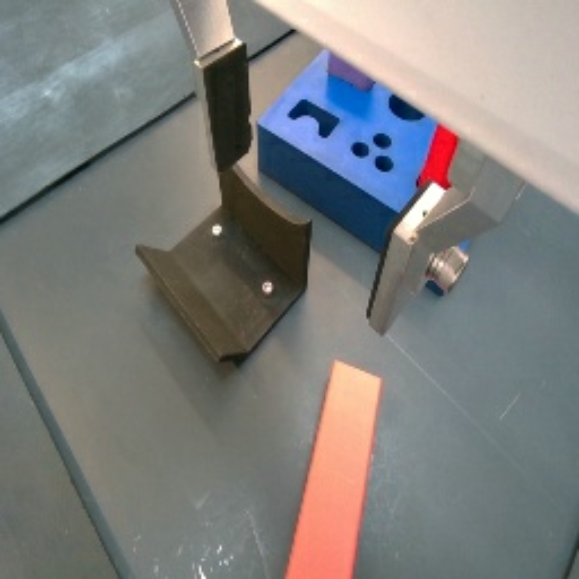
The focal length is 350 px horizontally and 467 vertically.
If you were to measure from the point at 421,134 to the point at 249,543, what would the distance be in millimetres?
332

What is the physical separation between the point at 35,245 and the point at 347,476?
1.162 ft

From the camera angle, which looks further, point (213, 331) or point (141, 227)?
point (141, 227)

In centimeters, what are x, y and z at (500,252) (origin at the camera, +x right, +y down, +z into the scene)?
(22.8, -2.9, 36.6)

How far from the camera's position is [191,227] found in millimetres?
379

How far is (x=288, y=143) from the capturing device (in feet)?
1.20

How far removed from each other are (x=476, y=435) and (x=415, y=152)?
0.682 ft

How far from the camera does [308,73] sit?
41.8 centimetres

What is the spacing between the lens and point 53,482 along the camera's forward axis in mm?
252

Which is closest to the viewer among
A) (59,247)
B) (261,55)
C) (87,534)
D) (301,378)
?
(87,534)

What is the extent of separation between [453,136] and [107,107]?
1.256 feet

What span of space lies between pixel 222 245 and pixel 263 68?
25.7 centimetres

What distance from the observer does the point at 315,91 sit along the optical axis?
15.82 inches

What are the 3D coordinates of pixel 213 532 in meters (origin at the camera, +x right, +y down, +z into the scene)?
(-0.050, 0.133, 0.254)

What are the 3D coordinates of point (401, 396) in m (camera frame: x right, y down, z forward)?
(0.100, 0.069, 0.299)

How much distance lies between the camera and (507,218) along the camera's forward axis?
0.39m

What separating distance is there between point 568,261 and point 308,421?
302 millimetres

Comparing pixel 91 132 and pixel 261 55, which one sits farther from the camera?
pixel 261 55

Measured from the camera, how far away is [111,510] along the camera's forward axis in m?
0.26

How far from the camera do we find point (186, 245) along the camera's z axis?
1.180 feet

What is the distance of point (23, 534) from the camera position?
0.22m

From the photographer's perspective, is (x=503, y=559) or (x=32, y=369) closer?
(x=503, y=559)

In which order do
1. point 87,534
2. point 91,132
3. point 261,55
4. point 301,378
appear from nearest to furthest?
point 87,534 < point 301,378 < point 91,132 < point 261,55
